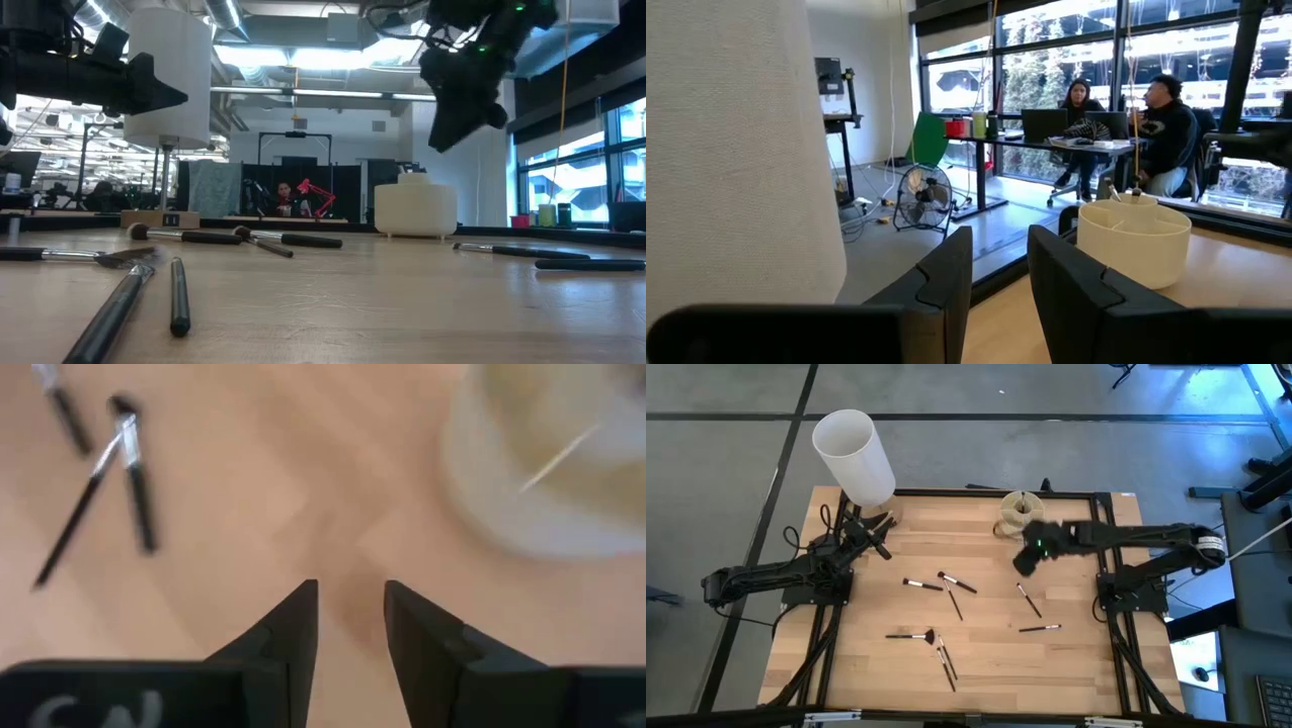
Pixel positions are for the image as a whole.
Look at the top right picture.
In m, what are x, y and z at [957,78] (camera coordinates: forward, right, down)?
(4.565, -0.206, -1.493)

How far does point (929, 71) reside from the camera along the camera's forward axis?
487.0 centimetres

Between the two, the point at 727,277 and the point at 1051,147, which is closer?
the point at 727,277

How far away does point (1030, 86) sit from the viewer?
12.592 feet

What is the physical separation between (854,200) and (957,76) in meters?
2.35

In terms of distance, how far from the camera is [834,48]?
3.92 metres

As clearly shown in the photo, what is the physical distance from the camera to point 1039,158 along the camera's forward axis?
3912 millimetres

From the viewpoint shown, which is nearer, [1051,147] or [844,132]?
[1051,147]

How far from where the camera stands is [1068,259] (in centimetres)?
7.9

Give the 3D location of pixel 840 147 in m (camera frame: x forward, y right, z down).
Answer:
(3.596, -1.454, -0.410)

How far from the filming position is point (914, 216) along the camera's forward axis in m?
2.78

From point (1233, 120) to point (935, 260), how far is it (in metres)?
1.11

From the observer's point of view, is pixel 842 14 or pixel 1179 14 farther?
pixel 842 14

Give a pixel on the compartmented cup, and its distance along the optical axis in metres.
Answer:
(1133,240), 0.417 metres

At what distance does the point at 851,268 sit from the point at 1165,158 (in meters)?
2.33

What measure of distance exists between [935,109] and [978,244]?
9.504 ft

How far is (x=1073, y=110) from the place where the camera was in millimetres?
2549

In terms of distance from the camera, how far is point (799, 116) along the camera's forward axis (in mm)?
129
